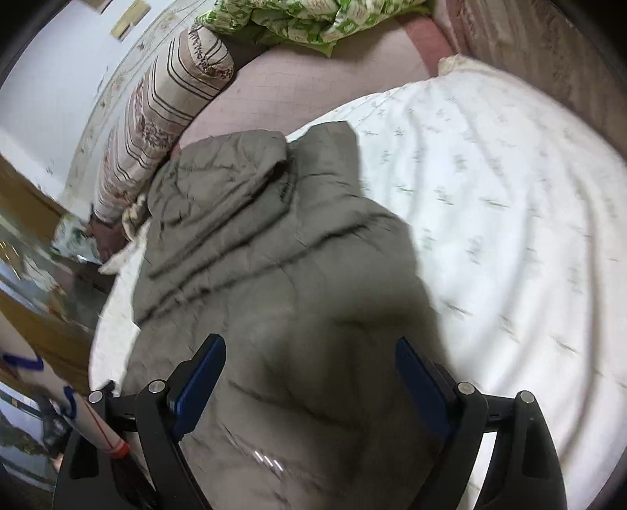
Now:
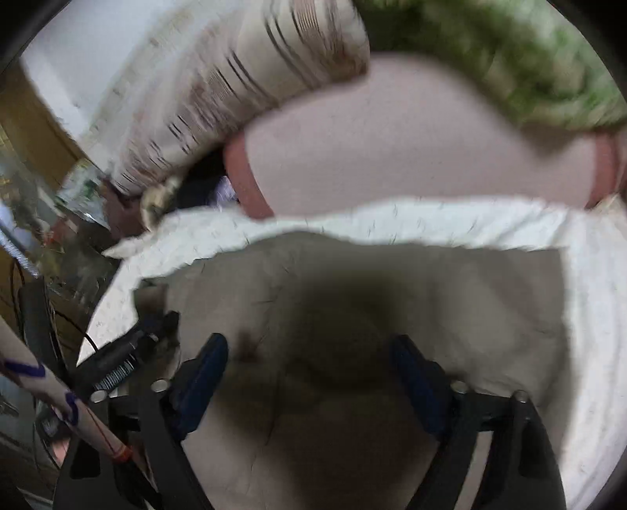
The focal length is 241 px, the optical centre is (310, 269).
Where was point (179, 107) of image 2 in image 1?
[133, 138]
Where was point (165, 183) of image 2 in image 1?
[136, 201]
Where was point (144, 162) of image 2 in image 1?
[117, 186]
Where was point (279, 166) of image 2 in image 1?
hidden
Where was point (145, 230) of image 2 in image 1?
[128, 241]
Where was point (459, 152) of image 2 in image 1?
[299, 93]
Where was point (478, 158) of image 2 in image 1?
[313, 90]
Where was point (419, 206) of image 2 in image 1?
[289, 137]
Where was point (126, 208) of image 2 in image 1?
[111, 228]
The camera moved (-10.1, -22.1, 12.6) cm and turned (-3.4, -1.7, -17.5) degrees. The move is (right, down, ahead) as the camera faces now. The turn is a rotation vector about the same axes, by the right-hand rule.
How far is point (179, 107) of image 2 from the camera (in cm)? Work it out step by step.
Same point in image 1: (133, 138)
Lens distortion: too large to triangulate
Depth ≈ 32.0 cm
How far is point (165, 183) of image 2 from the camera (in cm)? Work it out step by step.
Same point in image 1: (136, 201)
Lens distortion: too large to triangulate
Depth ≈ 52.6 cm
